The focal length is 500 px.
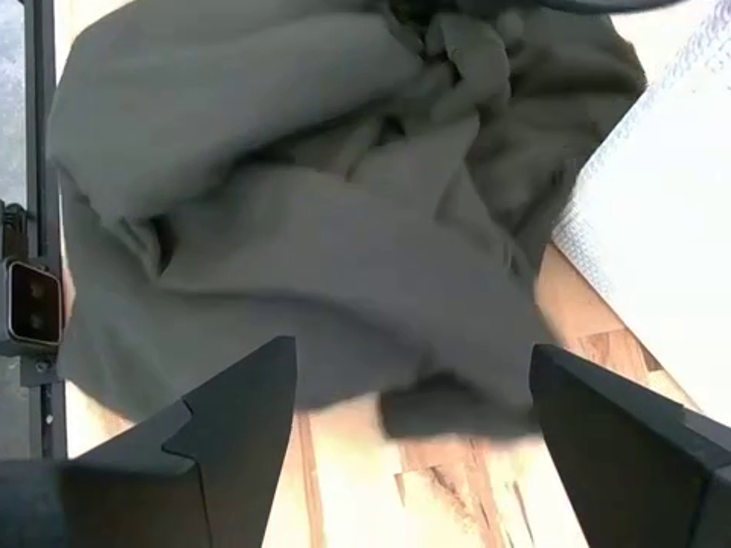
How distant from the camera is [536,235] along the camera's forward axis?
0.30 meters

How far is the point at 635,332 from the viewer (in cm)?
32.5

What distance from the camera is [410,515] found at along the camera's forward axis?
0.29 meters

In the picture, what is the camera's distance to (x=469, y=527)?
0.953 feet

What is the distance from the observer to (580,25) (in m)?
0.35

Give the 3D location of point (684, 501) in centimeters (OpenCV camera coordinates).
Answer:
(4.1, 2.9, 6.2)

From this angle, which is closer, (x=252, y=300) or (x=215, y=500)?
(x=215, y=500)

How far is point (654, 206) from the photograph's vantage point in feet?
0.80

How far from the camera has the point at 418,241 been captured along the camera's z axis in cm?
24.2

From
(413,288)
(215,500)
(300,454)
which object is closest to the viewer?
(215,500)

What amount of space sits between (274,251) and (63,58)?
0.835 feet

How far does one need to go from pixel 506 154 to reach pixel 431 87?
74 mm

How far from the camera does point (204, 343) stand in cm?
25.9

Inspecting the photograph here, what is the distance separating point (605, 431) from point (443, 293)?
0.16 m

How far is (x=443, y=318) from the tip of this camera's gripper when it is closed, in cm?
13.3

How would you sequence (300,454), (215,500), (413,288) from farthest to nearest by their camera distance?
(300,454), (413,288), (215,500)

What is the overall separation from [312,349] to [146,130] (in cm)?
13.6

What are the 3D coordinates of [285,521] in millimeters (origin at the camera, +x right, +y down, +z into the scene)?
(-47, 144, 286)

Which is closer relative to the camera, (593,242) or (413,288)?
(413,288)

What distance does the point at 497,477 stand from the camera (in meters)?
0.30

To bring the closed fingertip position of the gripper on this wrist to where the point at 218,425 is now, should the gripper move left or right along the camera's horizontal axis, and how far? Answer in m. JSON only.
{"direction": "left", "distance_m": 0.032}

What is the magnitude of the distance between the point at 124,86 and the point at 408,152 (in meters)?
0.15

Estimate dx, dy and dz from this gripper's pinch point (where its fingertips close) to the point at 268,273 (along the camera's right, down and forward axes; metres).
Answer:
(-0.059, -0.020, 0.132)

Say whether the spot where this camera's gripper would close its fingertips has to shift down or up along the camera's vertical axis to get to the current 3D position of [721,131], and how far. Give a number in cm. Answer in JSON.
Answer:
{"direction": "up", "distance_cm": 7.6}

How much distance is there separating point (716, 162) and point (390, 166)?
0.15 m

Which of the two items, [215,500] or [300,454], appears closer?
[215,500]

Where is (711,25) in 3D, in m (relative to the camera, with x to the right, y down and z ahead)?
(0.123, -0.088, 0.172)
